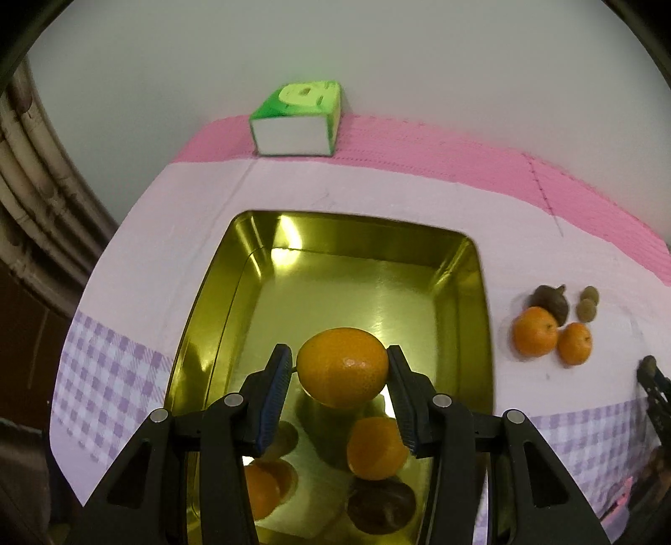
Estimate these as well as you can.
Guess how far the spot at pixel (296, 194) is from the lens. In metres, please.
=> 0.249 metres from the camera.
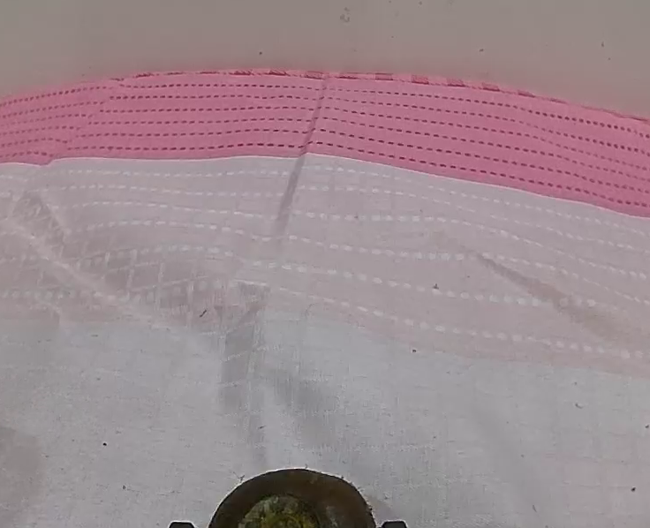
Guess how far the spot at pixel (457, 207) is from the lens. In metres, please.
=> 0.243 metres from the camera.
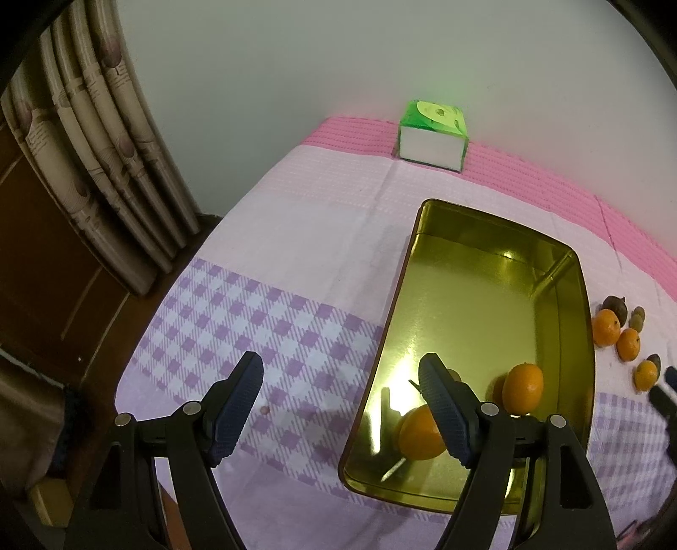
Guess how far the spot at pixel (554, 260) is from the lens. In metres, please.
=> 0.199 metres from the camera.
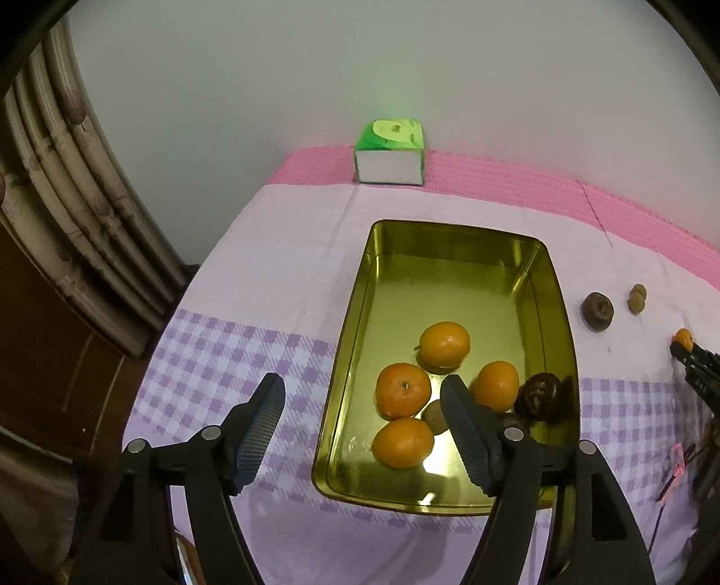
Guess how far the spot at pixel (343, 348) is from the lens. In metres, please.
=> 0.189 metres from the camera.
